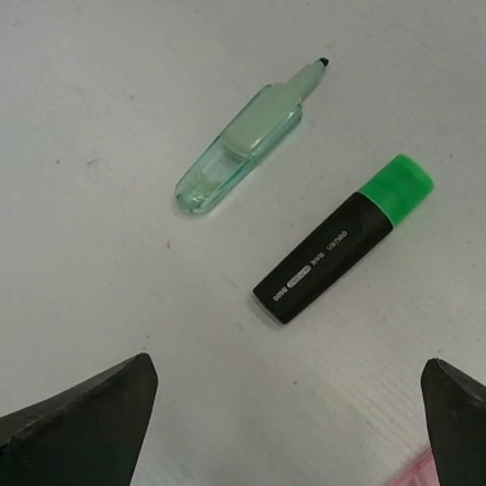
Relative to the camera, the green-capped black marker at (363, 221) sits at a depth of 24.6 cm.
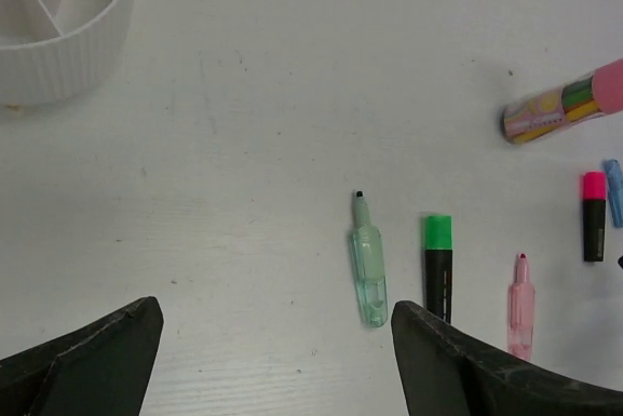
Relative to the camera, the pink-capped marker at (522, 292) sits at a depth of 43.6 cm.
